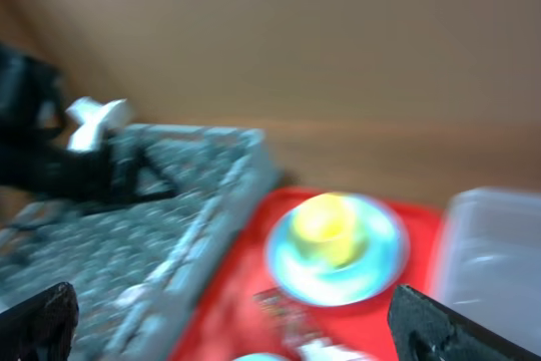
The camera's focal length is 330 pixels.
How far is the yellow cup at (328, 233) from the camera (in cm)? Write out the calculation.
Real span ~ 9.7 cm
Edge pixels: (311, 198), (344, 264)
Span in pixels = sqrt((344 - 311)**2 + (264 - 198)**2) = 74 px
Depth = focal length * real span / span in pixels = 330 * 9.7 / 74 = 43.3 cm
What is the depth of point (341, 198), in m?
0.434
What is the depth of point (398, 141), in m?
0.585
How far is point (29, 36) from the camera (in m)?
1.014
